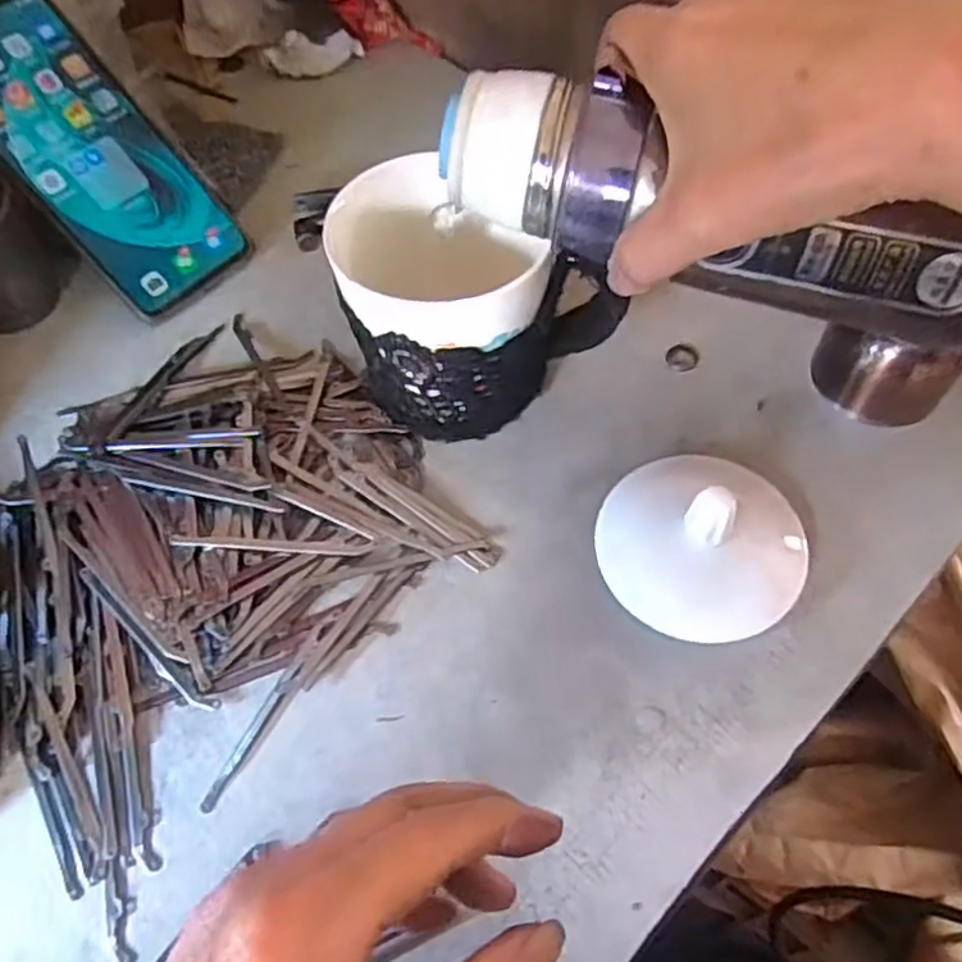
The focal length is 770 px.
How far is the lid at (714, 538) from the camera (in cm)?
32.6
